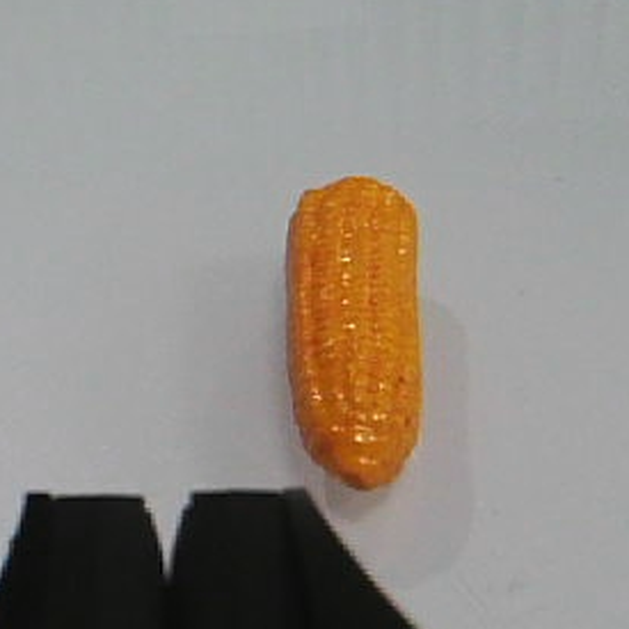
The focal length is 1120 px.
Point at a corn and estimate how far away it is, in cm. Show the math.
Pixel: (357, 330)
Edge pixels: (287, 333), (422, 333)
Size in pixels = 422 - 287 = 135 px
True size: about 4.1 cm
Distance = focal length * true size / size in pixels = 1120 * 4.1 / 135 = 34.0 cm
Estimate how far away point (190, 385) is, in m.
0.384
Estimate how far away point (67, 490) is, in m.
0.343
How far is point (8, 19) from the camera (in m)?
0.710
